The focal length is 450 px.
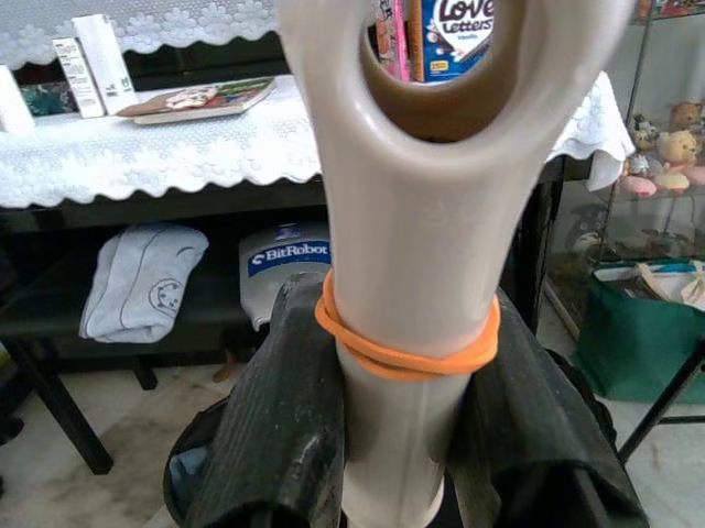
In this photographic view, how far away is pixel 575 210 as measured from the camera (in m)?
1.131

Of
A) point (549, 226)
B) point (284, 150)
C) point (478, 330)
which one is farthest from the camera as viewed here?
point (549, 226)

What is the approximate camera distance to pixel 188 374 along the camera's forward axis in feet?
3.910

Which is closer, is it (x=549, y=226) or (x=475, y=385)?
(x=475, y=385)

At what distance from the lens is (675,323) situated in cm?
86.7

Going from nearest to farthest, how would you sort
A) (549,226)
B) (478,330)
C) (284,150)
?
(478,330)
(284,150)
(549,226)

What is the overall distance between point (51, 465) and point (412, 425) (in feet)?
3.992

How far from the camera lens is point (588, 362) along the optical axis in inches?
39.77

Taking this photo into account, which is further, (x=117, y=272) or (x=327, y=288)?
(x=117, y=272)

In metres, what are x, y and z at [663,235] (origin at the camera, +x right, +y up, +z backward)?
(0.727, 0.062, -1.055)

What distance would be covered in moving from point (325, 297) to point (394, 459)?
0.099 feet

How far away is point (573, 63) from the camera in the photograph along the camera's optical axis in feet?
0.161

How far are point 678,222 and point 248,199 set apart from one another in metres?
0.983

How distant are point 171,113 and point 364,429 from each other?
2.113ft

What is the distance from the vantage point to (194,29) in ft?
2.630

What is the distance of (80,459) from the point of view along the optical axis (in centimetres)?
98.9

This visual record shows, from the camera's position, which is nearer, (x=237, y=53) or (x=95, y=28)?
(x=95, y=28)

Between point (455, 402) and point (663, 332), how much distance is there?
100.9 cm

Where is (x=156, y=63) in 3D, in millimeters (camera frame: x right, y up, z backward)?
(-372, 372, -833)

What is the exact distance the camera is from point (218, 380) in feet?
3.723

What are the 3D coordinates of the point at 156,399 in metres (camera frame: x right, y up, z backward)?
(-0.502, -0.347, -1.123)

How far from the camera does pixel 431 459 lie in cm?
7.4

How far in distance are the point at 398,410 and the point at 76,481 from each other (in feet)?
3.768
